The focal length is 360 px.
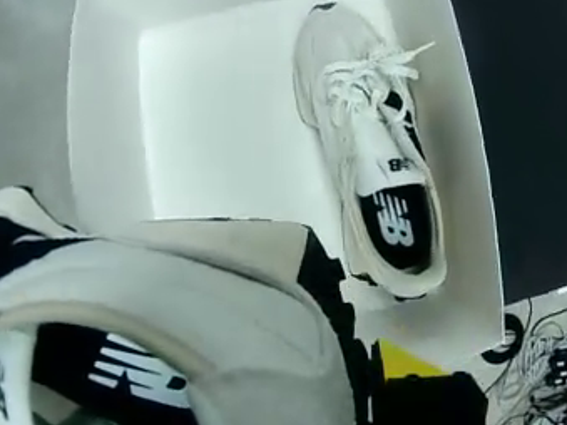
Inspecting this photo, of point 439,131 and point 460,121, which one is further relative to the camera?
point 439,131

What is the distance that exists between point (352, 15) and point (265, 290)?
0.304m

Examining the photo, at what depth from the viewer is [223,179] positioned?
14.55 inches

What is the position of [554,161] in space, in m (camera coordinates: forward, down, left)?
(0.338, -0.066, -0.331)

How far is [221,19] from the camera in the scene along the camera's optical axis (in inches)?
14.27

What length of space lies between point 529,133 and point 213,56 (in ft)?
1.255

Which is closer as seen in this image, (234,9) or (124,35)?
(124,35)

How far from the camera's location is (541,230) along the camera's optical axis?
0.345m

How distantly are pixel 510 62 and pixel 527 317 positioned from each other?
1154 mm

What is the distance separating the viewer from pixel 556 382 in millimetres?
1033

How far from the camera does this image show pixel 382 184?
24.1 cm

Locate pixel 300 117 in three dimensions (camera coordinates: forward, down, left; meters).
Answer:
(0.361, -0.099, -0.016)

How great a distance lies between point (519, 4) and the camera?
33.0cm

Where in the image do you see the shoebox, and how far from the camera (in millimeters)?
(109, 74), 302 millimeters

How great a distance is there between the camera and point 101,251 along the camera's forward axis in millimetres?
92

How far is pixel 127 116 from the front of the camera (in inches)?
13.37

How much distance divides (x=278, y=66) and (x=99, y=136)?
199 millimetres

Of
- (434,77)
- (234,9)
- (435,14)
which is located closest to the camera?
(435,14)
